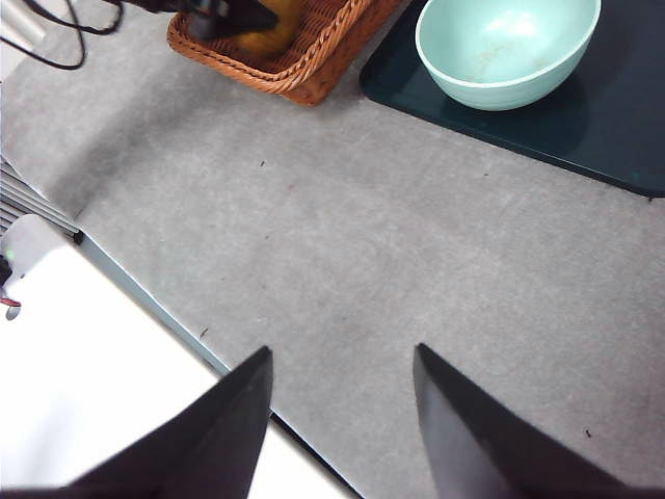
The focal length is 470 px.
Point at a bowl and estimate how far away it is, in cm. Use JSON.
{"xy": [505, 47], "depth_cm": 36.9}
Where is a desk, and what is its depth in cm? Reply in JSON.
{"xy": [364, 238], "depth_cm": 35.6}
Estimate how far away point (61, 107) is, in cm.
58.1
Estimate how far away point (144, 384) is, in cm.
37.1
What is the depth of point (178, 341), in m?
0.38
